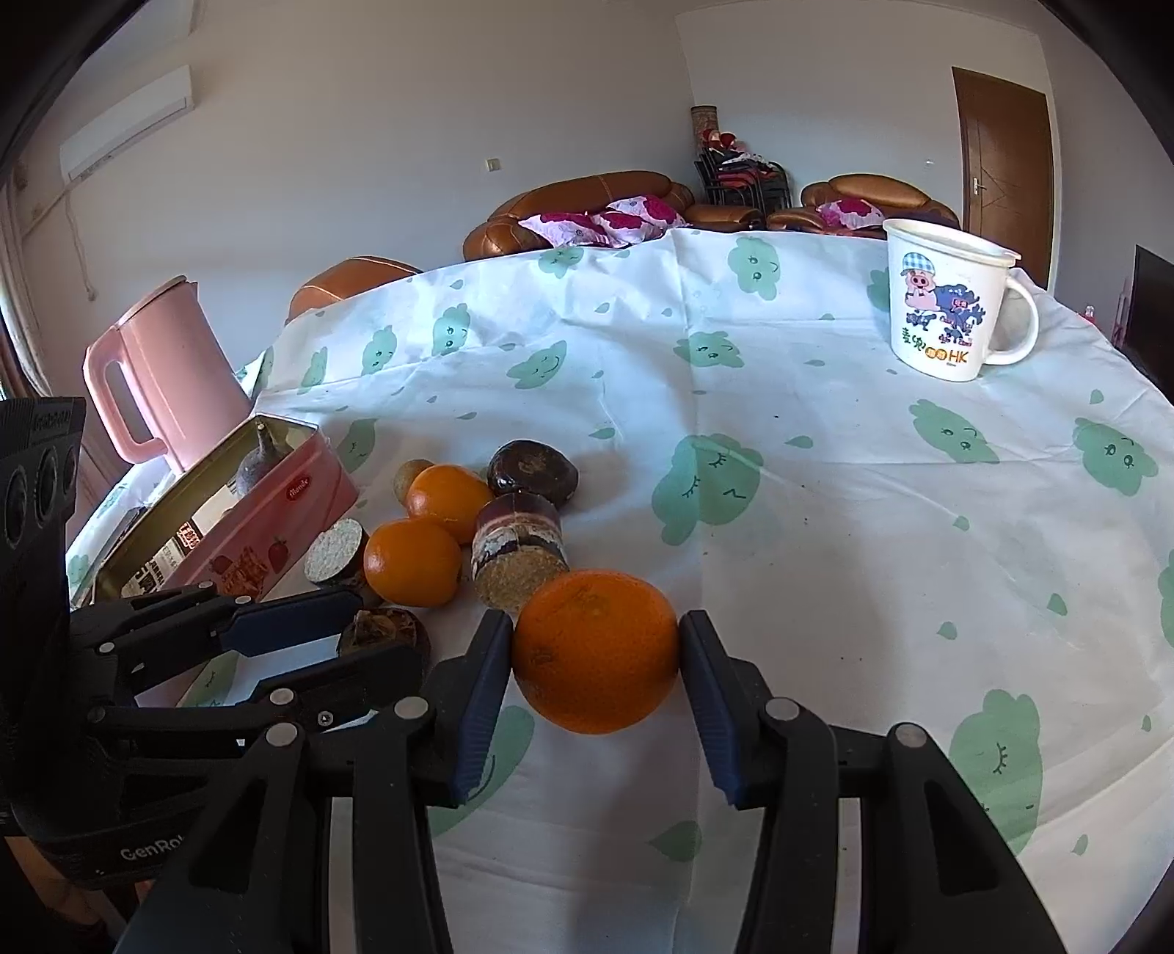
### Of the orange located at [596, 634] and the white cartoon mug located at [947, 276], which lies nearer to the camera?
The orange is nearer the lens.

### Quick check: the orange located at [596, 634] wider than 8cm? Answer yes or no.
No.

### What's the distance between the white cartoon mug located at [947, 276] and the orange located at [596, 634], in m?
0.283m or so.

